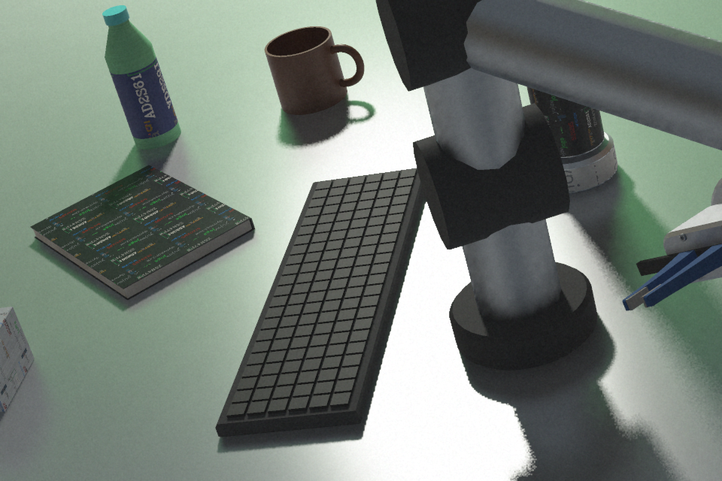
The camera is separated from the book at 141,231 by 1.75 meters.
The camera is separated from the spot at 266,306 by 1.55 meters.
In this photo, of the mug at 310,70 and the keyboard at 327,308, the more distant one is the mug.
